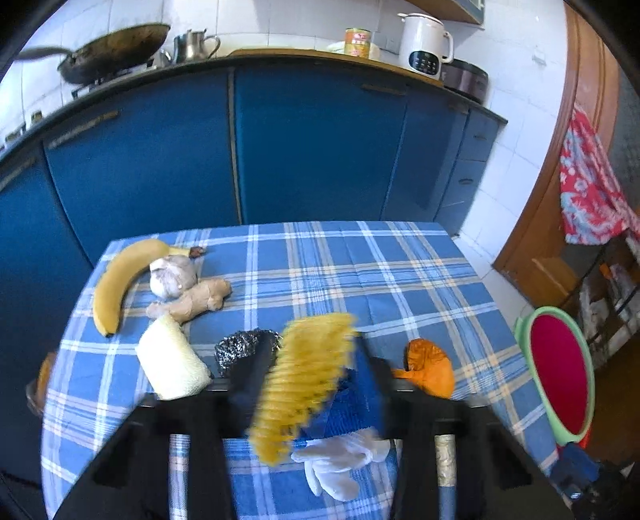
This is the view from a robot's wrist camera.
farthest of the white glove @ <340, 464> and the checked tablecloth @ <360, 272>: The checked tablecloth
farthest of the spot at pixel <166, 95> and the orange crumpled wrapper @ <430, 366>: The spot at pixel <166, 95>
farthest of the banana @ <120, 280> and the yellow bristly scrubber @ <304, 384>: The banana
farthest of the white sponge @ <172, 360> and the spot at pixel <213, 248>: The spot at pixel <213, 248>
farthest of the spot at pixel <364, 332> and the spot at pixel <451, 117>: The spot at pixel <451, 117>
